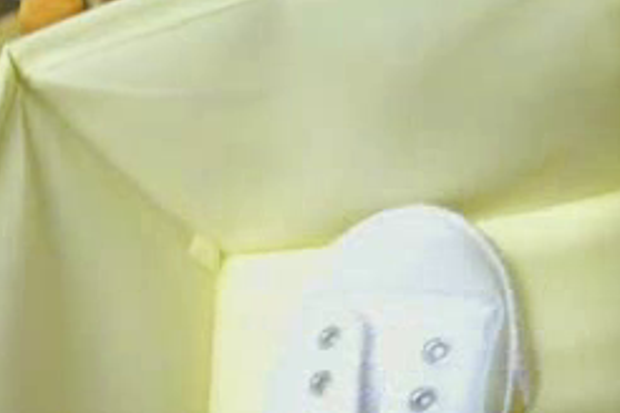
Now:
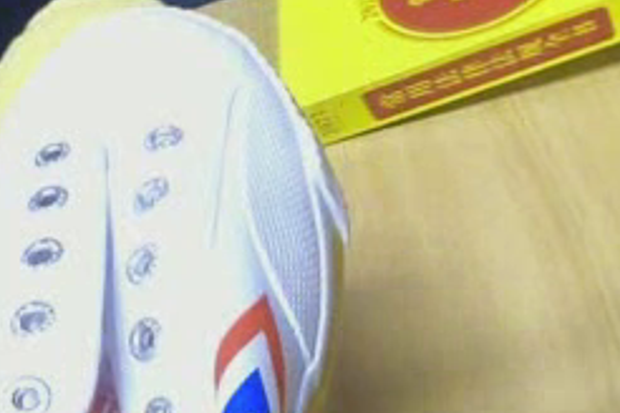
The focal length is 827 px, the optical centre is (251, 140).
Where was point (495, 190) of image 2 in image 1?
out of view
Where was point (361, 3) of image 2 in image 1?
out of view
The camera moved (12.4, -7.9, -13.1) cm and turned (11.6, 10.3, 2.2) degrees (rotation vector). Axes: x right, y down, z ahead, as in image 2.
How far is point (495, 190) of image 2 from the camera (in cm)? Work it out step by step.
Same point in image 1: out of view, so can't triangulate
Estimated depth ~ 47.3 cm
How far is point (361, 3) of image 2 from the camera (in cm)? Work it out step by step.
Same point in image 1: out of view, so can't triangulate
Estimated depth ~ 58.5 cm
